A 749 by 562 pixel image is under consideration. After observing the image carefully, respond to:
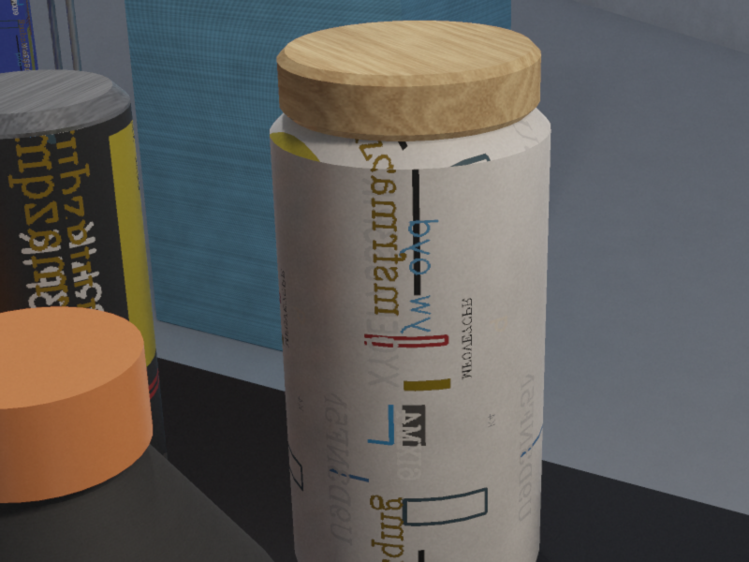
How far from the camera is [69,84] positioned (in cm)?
33.1

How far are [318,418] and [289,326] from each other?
0.079 ft

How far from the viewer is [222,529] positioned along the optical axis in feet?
0.594

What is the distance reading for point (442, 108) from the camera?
0.282m

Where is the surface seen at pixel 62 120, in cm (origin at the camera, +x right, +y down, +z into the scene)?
(-7.5, -3.9, 30.9)

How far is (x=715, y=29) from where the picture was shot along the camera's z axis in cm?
387.7

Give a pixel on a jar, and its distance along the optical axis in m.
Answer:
(413, 290), 0.295 m

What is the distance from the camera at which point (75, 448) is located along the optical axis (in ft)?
0.516

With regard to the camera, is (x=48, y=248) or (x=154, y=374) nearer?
(x=48, y=248)

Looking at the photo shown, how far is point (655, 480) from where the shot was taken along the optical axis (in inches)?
63.92

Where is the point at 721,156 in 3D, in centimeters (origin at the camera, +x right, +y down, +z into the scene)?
(77.2, -27.6, 285.5)

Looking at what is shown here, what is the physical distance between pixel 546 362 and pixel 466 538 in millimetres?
1633

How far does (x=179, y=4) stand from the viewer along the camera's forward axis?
1.861m

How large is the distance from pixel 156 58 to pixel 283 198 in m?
1.670

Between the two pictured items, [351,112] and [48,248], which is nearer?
[351,112]

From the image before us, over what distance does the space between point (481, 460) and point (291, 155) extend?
89mm

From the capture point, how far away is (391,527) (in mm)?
321

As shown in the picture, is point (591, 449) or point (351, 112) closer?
point (351, 112)
